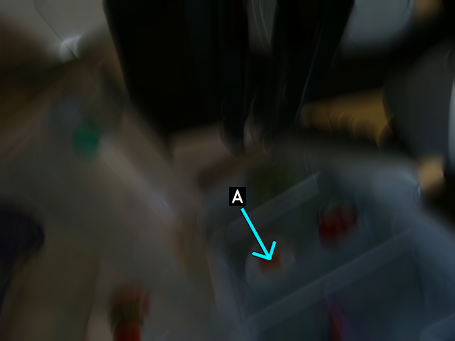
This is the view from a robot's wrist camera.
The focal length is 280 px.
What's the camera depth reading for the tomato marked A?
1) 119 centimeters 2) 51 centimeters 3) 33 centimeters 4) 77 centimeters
4

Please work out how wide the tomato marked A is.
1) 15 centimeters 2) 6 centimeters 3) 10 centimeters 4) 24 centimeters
2

